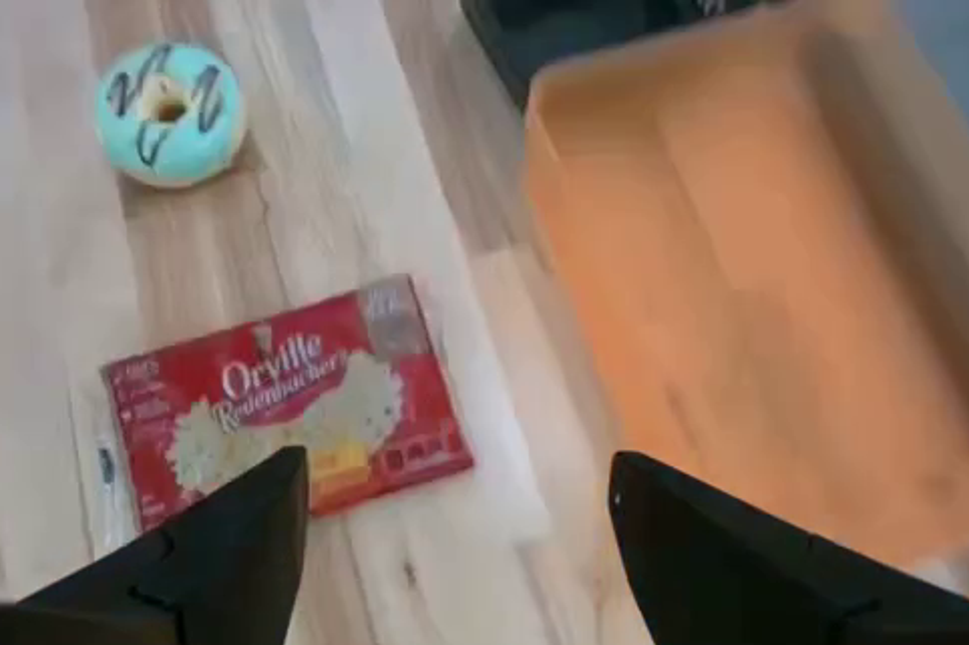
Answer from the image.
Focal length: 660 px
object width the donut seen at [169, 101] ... 3 inches
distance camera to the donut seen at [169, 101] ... 14 inches
